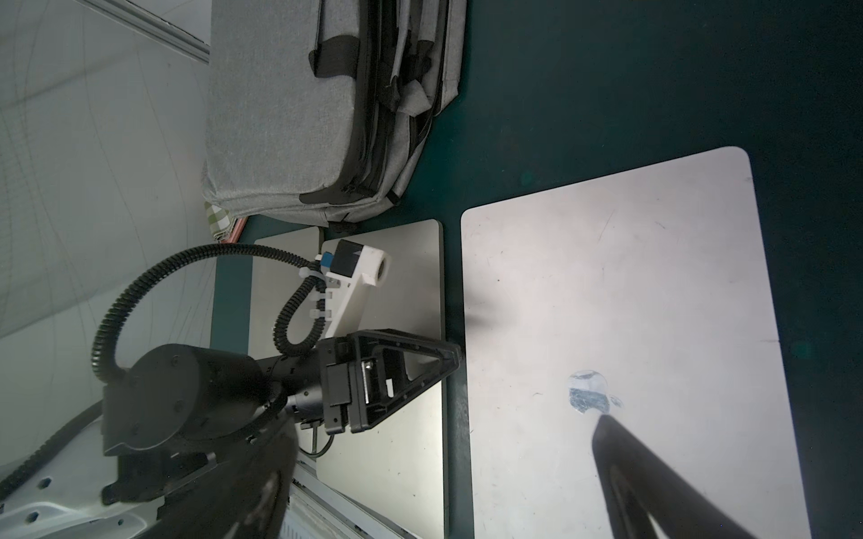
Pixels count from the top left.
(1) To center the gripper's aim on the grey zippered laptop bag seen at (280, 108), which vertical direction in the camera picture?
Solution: It's up.
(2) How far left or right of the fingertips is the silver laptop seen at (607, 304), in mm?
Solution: 132 mm right, more or less.
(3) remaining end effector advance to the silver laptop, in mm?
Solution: Estimated 137 mm.
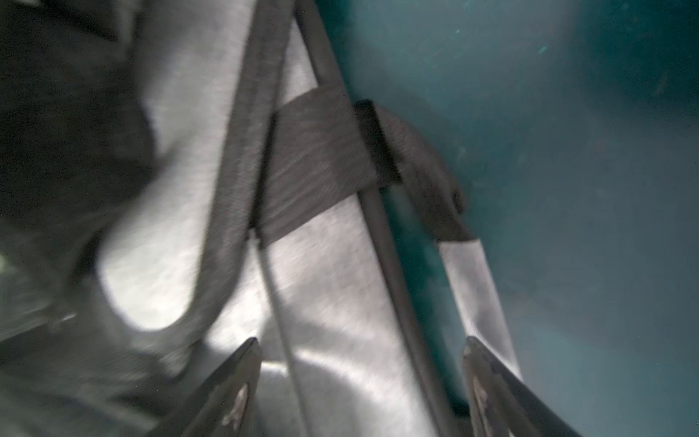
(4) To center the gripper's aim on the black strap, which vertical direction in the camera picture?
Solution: It's up.
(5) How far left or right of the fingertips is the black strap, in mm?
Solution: 11 mm left, more or less.
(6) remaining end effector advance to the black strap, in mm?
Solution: Estimated 21 mm.
